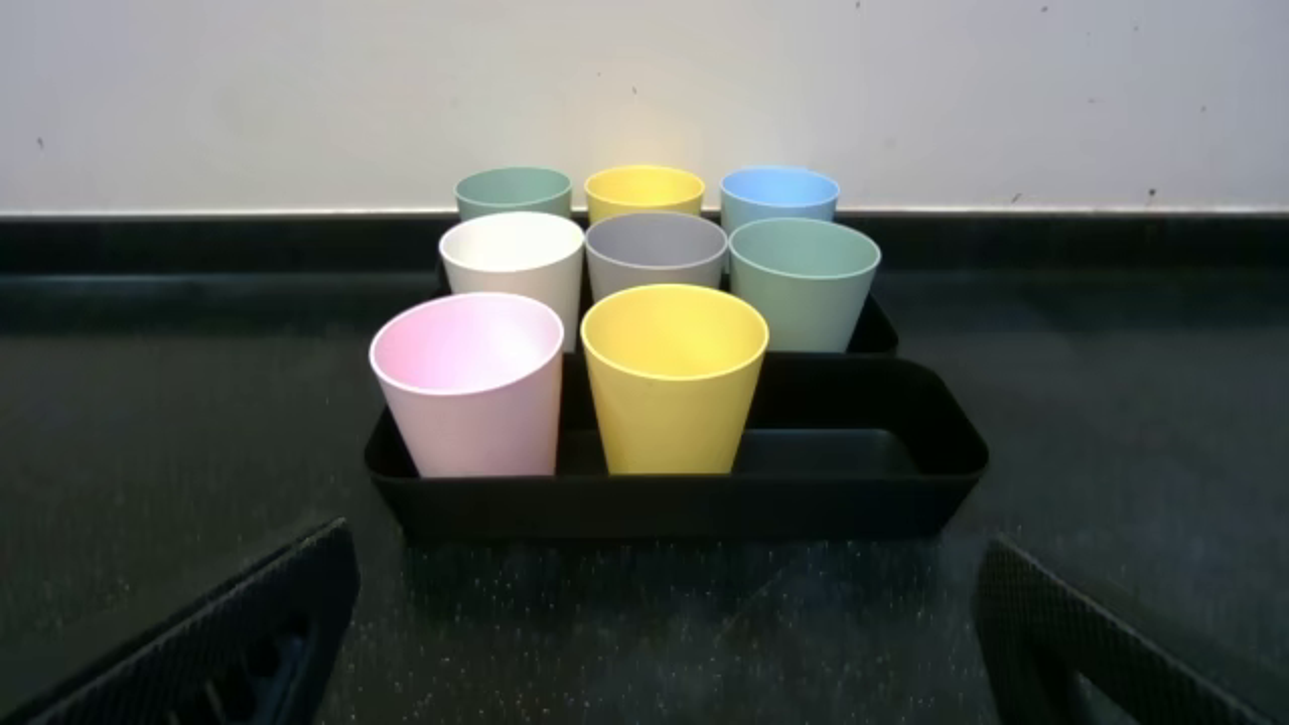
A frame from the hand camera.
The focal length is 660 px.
nearer item, the pale grey cup at <651, 248> vs the yellow cup at <673, 335>: The yellow cup.
